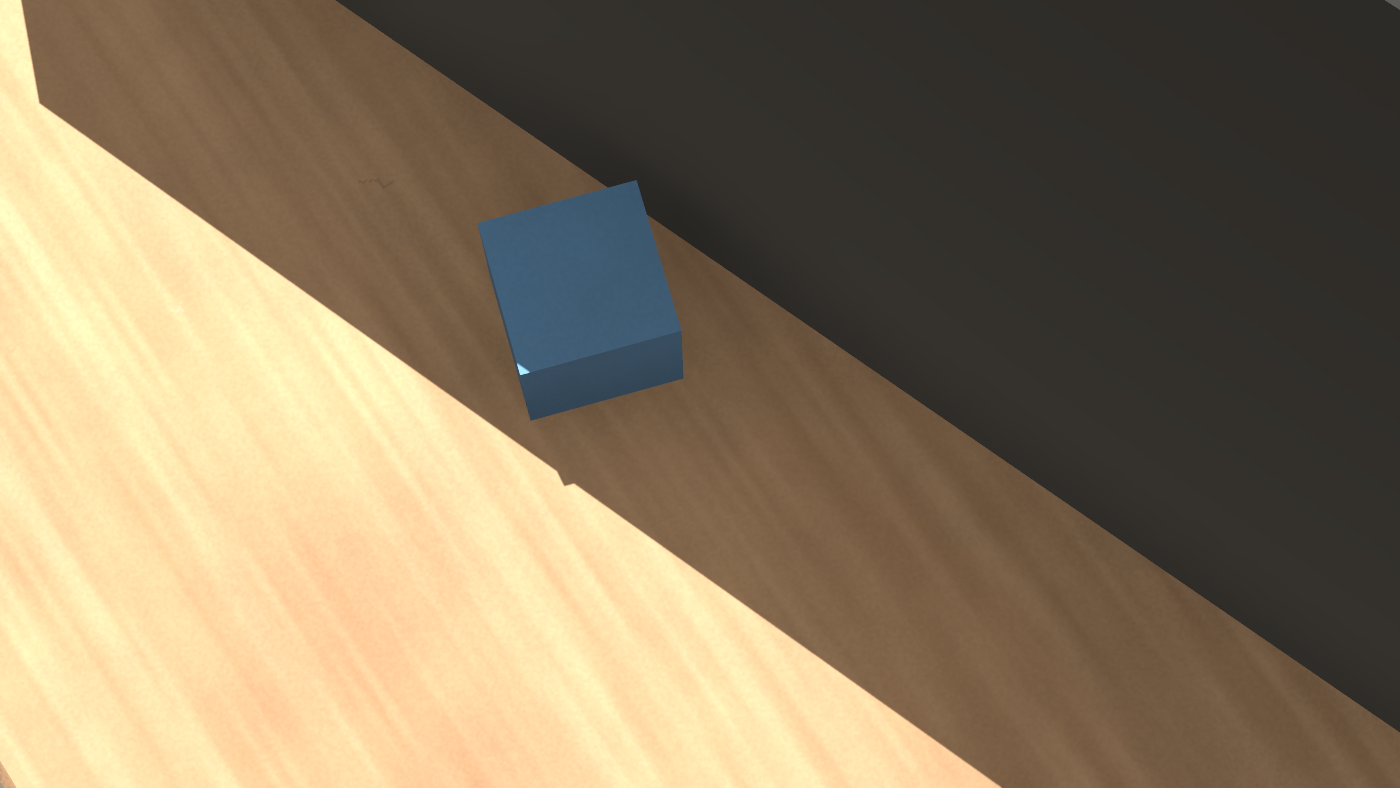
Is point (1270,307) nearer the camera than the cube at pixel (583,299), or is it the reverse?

point (1270,307)

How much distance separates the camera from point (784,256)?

48.5 cm

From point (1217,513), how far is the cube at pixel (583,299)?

10.9 cm

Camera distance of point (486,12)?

47.6 cm

